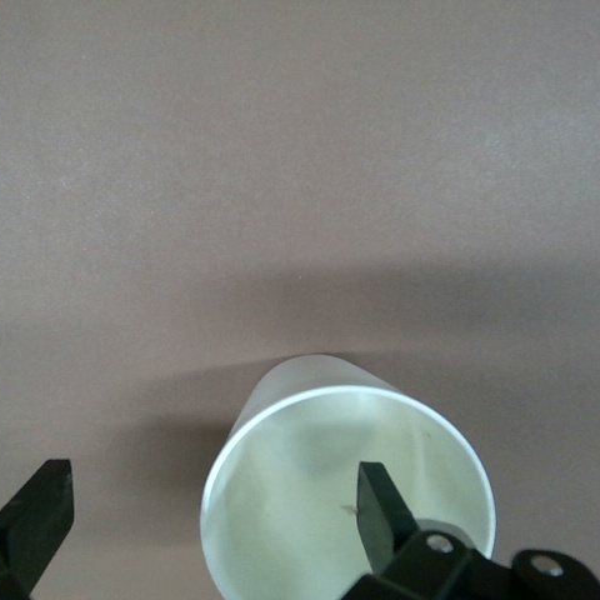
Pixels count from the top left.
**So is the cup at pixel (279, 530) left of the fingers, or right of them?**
right

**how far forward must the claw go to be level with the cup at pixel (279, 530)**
0.6 centimeters

